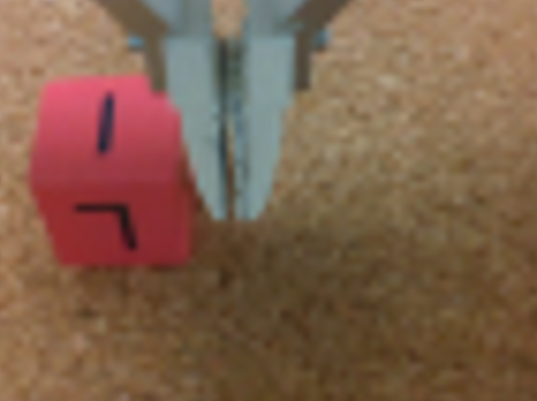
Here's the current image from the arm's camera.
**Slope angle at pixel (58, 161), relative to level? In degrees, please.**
About 7°.

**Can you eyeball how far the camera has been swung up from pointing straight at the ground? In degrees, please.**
About 36°.

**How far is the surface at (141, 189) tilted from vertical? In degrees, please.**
About 5°.

